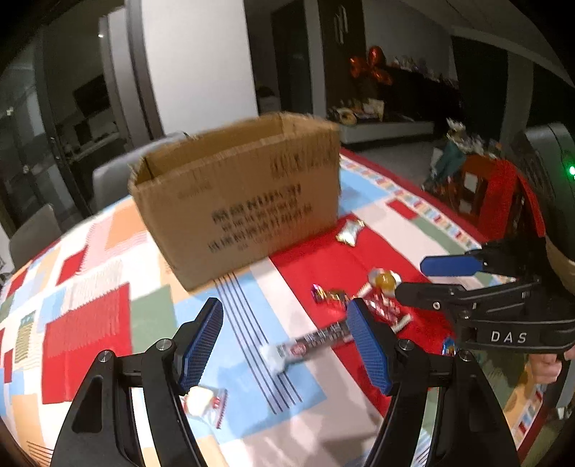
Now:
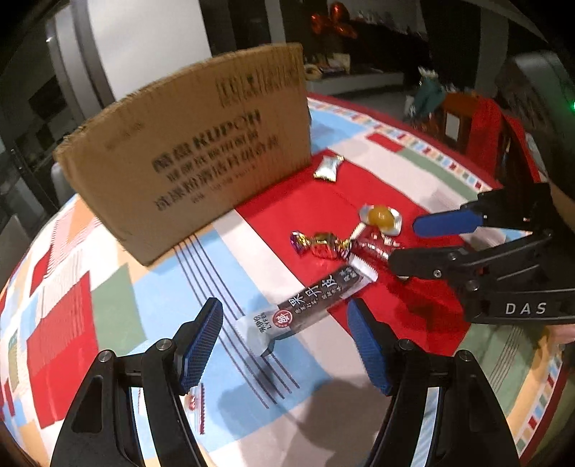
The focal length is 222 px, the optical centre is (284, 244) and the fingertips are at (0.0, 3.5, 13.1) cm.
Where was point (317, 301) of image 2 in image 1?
[326, 340]
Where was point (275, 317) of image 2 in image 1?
[293, 348]
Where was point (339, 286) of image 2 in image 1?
[343, 332]
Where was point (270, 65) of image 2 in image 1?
[314, 147]
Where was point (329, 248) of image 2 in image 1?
[340, 302]
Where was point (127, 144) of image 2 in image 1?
[195, 197]
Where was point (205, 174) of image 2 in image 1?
[251, 229]
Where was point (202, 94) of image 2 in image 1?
[258, 167]
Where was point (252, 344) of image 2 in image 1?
[271, 366]
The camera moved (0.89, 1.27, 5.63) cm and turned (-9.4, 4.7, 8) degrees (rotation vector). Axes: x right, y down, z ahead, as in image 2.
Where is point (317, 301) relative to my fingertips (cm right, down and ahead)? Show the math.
Match in image 1: (326, 340)
Lens distortion: small
Without the rotation = (326, 340) rotated by (9.4, -4.7, -8) degrees = (315, 293)
Shift in y = 293 - 301 = -8 px, too small to triangulate
Depth by eye ~ 15.1 cm
Right of the camera = (x - centre x) * depth / focal length = (317 - 284) * 15.1 / 222 = 2.2 cm
Down from the camera = (y - centre y) * depth / focal length = (301 - 244) * 15.1 / 222 = 3.9 cm
From the fingertips = (right, down, depth) - fingertips = (2.2, 3.9, 15.1) - (0.0, 3.5, 13.1) = (2.2, 0.4, 2.0) cm
Between the fingers? no
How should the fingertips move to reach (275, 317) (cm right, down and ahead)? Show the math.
Match in image 1: (293, 348)
Lens distortion: too large to triangulate
Depth by eye ~ 14.5 cm
Right of the camera ~ -0.6 cm
Down from the camera ~ 5.0 cm
From the fingertips = (right, down, depth) - fingertips = (-0.6, 5.0, 14.5) - (0.0, 3.5, 13.1) = (-0.6, 1.5, 1.4) cm
Between the fingers? no
